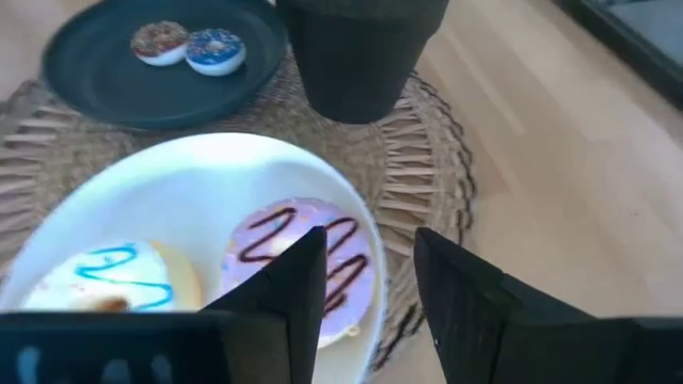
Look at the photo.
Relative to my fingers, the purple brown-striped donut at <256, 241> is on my left.
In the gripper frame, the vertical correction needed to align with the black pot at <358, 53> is 0.059m up.
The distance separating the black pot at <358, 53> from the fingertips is 0.150m.
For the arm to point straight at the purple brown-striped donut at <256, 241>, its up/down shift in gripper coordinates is 0.033m down.
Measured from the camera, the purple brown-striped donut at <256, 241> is 0.182m away.
